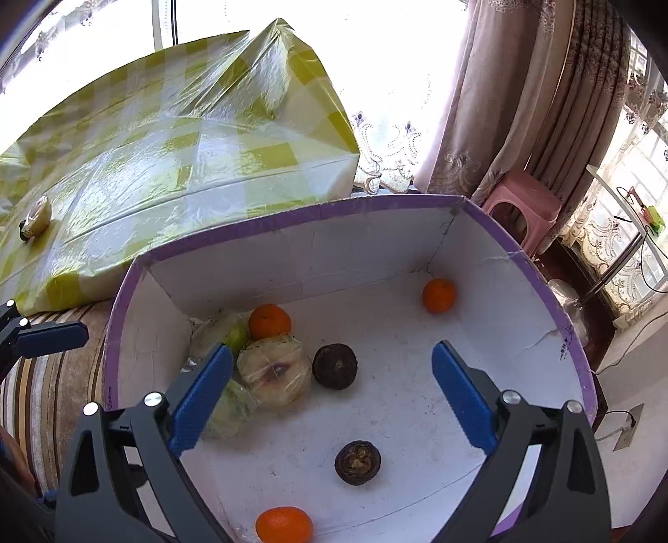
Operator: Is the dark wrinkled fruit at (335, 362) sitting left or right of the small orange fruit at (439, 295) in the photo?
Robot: left
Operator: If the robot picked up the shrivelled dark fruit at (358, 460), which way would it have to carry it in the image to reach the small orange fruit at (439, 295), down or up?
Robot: up
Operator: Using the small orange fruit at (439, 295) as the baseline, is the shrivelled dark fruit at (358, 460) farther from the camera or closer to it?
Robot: closer
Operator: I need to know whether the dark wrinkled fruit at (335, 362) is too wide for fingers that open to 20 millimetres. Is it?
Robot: yes
